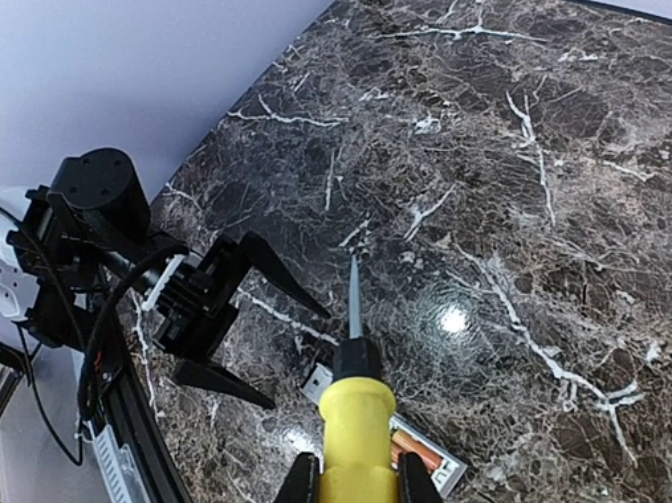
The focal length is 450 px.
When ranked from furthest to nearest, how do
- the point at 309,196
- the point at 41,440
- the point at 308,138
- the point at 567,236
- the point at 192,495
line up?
the point at 41,440 → the point at 308,138 → the point at 309,196 → the point at 192,495 → the point at 567,236

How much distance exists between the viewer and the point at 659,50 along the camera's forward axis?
344 mm

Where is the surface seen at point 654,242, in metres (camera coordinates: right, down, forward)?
(0.239, -0.005, 0.284)

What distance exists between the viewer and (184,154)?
2.576 ft

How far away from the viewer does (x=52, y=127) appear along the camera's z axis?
0.622 meters

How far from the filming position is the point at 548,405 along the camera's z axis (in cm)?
28.0

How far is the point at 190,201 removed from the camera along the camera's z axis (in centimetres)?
66.6

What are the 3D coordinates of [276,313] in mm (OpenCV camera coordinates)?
(-61, 63, 461)

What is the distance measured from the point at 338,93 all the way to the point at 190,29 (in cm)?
31.5

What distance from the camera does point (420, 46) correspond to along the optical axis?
543 mm

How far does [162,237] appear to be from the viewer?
35.7 centimetres

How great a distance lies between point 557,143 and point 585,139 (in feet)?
0.087

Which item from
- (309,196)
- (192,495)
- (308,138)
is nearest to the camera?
(192,495)

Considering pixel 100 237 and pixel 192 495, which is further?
pixel 192 495

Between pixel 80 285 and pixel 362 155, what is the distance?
324mm

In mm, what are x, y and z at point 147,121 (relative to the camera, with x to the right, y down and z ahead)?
(-325, -222, 715)

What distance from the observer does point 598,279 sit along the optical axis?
29.9 cm

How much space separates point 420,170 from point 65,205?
1.066 ft

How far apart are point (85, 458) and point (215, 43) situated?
0.695 m

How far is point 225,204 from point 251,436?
0.319 m

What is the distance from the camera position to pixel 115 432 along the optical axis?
517mm

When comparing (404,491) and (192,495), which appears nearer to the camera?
(404,491)
